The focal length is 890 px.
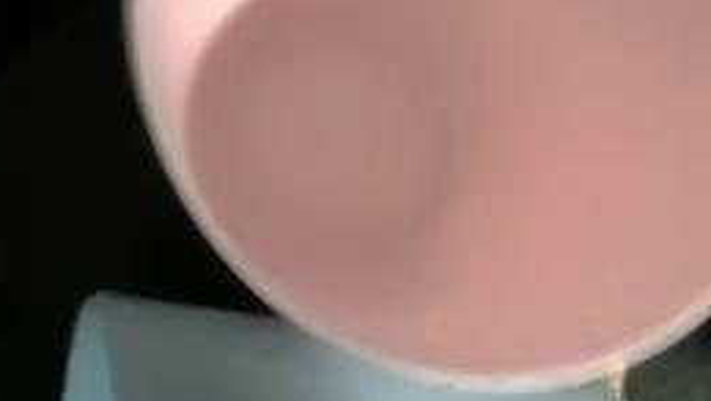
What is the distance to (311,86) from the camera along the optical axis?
0.542ft

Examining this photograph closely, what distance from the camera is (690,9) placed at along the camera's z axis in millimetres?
111

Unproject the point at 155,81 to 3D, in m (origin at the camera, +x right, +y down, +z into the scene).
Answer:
(-0.020, -0.012, 0.087)

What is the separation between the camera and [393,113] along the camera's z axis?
0.168 m

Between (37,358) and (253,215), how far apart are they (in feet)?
0.158

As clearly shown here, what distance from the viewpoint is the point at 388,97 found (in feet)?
0.549

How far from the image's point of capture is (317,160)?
165 millimetres

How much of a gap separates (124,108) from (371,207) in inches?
1.98

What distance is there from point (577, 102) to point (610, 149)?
0.038 ft

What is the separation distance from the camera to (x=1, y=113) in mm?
163

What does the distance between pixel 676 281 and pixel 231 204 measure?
0.084 metres

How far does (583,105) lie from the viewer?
5.05 inches

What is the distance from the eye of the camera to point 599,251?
0.370 feet

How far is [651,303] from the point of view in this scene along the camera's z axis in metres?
0.097

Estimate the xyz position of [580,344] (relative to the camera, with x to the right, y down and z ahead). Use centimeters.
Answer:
(2.4, 1.6, 9.6)

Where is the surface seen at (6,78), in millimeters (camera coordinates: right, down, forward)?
(-64, -22, 163)
